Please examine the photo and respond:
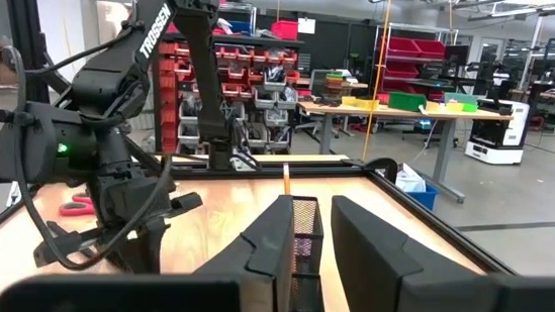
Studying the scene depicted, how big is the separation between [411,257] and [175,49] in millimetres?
2558

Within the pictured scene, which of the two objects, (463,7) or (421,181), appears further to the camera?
(463,7)

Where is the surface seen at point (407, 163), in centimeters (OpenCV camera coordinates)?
(135.6, 7.3, 339.0)

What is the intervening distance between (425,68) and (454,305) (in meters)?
4.677

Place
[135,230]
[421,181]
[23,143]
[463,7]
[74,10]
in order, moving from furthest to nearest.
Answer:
1. [463,7]
2. [74,10]
3. [421,181]
4. [135,230]
5. [23,143]

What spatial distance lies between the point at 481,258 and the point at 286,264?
0.520m

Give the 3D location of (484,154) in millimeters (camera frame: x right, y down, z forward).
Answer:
(2480, -12, 3875)

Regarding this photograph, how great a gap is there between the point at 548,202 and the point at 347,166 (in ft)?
9.830

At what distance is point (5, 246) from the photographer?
1.515ft

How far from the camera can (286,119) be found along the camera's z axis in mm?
2321

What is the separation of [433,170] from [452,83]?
1.454m

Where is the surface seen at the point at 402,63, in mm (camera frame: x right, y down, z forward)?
(1659, -1231, 4292)

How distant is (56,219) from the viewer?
53.5 centimetres

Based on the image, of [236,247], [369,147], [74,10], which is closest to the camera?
[236,247]

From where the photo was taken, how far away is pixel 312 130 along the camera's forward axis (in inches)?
163.87

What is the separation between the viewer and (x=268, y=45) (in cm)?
216.7

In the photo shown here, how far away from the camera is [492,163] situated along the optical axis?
3.853m

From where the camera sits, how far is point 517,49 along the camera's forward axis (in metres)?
4.656

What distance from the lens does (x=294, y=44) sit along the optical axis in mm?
2158

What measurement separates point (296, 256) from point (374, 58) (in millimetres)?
4138

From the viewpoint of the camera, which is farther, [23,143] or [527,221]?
[527,221]

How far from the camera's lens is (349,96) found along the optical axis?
9.115ft

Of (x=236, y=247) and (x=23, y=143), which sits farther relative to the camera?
(x=23, y=143)
